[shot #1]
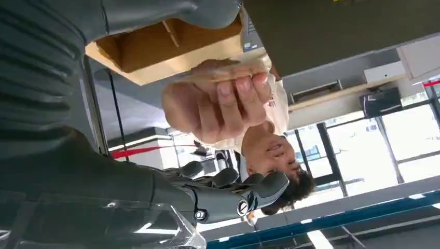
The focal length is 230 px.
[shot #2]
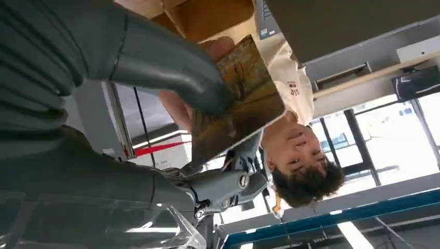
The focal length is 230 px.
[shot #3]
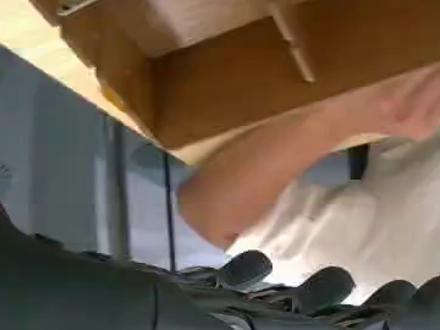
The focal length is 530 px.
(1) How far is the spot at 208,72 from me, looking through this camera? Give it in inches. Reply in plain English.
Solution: The spot at 208,72 sits 11.9 inches from the camera.
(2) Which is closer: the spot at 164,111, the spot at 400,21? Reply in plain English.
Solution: Measured from the camera, the closer of the spot at 164,111 and the spot at 400,21 is the spot at 400,21.
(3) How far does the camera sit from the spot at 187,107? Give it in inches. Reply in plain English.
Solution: The range from the camera to the spot at 187,107 is 11.8 inches.
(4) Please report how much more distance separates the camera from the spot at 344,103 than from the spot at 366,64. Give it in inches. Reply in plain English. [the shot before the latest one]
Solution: The difference in camera distance, the spot at 344,103 minus the spot at 366,64, is 15.9 inches.
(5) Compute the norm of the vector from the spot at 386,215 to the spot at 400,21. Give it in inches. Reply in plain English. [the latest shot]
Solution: The 3D distance between the spot at 386,215 and the spot at 400,21 comes to 21.5 inches.
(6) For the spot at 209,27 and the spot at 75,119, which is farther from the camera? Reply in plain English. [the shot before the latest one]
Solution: From the camera's viewpoint, the farther of the spot at 209,27 and the spot at 75,119 is the spot at 75,119.
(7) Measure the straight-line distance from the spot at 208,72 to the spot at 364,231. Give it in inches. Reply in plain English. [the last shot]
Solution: The distance of the spot at 208,72 from the spot at 364,231 is about 20.4 inches.
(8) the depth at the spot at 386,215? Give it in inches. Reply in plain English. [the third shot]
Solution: Seen from the camera, the spot at 386,215 lies at a depth of 29.8 inches.
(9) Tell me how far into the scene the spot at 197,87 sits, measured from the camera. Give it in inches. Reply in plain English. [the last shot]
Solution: The depth of the spot at 197,87 is 11.9 inches.
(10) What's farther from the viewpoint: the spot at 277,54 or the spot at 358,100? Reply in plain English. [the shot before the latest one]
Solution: As for the spot at 277,54 and the spot at 358,100, the farther away is the spot at 358,100.
